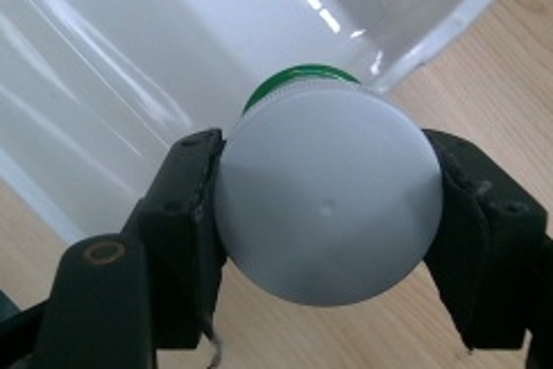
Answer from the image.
Determine the physical width of the small bottle seen at column 329, row 170. Answer: 4.0 cm or so.
Estimate how far from the lens the small bottle seen at column 329, row 170 is. Answer: Roughly 8.6 cm.
